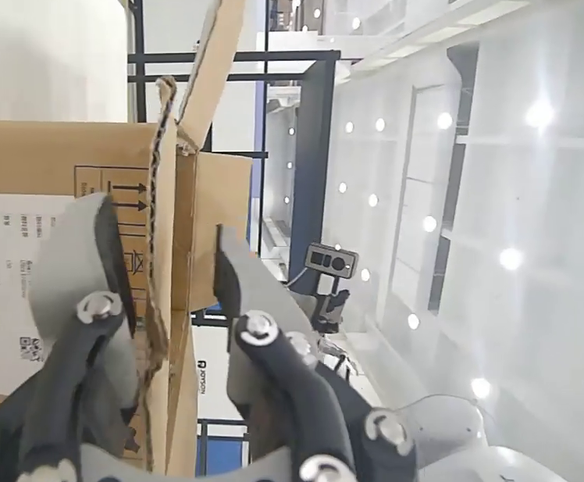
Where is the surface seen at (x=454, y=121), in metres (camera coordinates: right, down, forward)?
(2.049, -1.535, 5.373)

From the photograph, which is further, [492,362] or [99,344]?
[492,362]

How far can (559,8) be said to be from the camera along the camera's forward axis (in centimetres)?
423.5

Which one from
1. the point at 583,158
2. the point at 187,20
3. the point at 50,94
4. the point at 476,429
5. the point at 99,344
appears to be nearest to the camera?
the point at 99,344

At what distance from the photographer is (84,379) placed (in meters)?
0.071

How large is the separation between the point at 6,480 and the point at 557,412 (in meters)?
5.367

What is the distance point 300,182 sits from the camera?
4.011 ft

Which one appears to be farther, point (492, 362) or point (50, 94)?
point (492, 362)

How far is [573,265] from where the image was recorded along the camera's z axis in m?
4.295

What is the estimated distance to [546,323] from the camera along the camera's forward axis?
4514mm

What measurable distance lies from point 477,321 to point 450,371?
2.656 ft

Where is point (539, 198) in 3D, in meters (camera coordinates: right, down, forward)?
(2.557, -0.455, 4.572)

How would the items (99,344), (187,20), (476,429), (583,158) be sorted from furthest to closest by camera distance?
1. (583,158)
2. (187,20)
3. (476,429)
4. (99,344)

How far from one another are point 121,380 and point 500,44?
5.830 meters

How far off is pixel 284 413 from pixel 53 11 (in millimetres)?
438

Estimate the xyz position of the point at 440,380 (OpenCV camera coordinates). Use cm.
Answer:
(195.7, 186.4, 564.7)

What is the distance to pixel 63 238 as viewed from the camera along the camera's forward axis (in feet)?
0.312

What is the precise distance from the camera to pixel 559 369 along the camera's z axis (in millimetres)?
4380

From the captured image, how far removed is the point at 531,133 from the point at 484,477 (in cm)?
490.0

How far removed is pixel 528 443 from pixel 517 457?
4966 millimetres

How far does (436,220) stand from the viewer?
5673 mm

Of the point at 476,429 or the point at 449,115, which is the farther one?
the point at 449,115

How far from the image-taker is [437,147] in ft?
18.336
